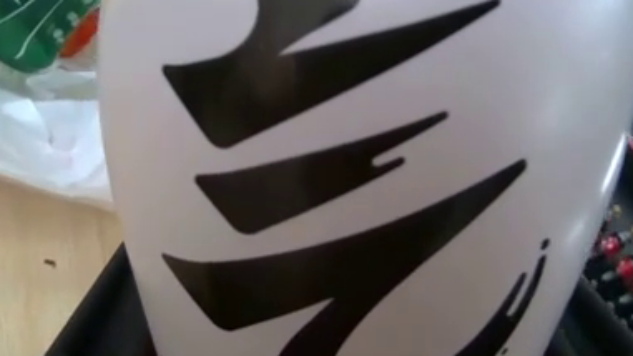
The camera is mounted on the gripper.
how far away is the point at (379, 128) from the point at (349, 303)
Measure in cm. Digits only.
2.1
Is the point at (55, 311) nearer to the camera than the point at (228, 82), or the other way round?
point at (228, 82)
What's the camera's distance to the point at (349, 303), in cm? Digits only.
6.4
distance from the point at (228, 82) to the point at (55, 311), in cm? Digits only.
22.0
